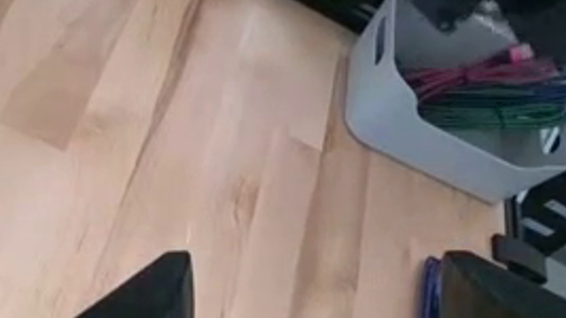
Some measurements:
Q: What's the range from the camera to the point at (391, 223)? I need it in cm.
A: 56.5 cm
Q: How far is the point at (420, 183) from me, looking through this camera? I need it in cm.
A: 60.9 cm
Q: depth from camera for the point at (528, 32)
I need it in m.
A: 0.464 m
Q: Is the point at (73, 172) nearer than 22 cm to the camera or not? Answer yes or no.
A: No
